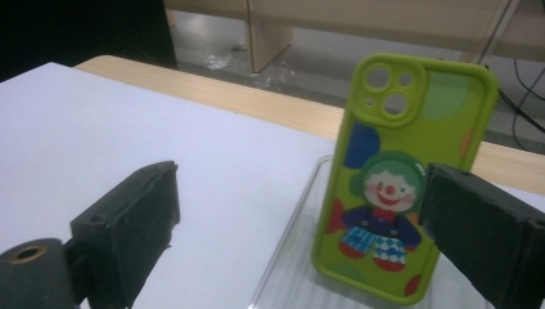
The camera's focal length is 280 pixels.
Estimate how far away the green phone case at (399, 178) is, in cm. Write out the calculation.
Actual size ≈ 15.2 cm
Edges: (369, 292), (432, 60)
Size in the image = √((432 - 369)² + (292 - 60)²) = 240 px
Distance from the camera = focal length × actual size / size in the image = 280 × 15.2 / 240 = 17.7 cm
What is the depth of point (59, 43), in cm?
98.9
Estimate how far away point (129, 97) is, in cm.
40.7
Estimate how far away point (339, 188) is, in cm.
18.5
